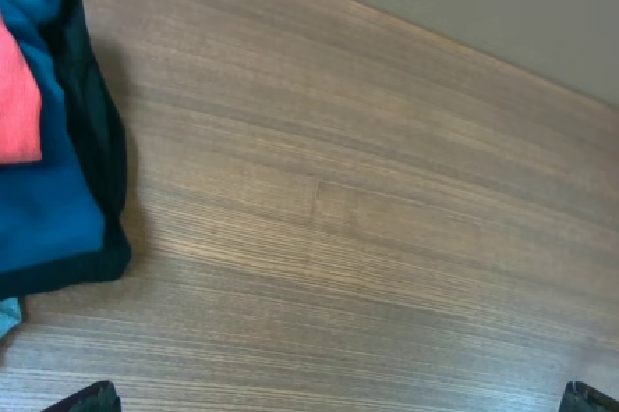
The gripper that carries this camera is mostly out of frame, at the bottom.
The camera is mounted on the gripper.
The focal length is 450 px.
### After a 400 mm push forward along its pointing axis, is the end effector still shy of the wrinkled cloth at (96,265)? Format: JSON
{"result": false}

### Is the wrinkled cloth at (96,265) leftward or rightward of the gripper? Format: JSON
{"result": "left"}

